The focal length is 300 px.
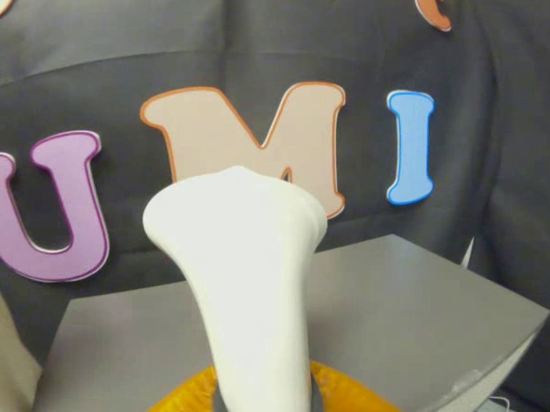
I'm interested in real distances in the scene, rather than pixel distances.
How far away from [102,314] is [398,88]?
2.331 feet

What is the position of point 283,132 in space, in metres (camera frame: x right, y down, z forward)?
(0.014, -0.147, 0.516)

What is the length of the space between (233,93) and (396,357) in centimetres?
47.3

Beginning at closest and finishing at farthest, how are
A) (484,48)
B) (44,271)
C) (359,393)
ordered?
(359,393)
(44,271)
(484,48)

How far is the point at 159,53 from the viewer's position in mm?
408

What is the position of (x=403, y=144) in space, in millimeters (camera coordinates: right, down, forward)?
(282, -163, 625)

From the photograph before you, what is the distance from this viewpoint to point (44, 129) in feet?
1.207

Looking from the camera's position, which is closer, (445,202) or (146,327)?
(146,327)

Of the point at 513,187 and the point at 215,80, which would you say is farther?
the point at 513,187

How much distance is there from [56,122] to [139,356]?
0.411 meters

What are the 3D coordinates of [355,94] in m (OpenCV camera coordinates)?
(0.157, -0.257, 0.552)

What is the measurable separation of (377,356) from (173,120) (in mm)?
449

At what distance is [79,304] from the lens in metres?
0.321

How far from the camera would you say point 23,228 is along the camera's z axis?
39.9 cm

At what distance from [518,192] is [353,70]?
709mm

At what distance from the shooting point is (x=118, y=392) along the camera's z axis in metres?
0.182

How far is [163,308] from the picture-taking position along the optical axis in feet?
1.046

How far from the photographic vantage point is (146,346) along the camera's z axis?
24.6 centimetres

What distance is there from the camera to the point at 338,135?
0.561 metres

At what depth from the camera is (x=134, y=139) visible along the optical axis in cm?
43.0

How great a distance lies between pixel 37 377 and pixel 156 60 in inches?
19.87

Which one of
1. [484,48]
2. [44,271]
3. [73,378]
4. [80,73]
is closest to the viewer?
[73,378]

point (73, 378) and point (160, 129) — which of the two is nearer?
point (73, 378)
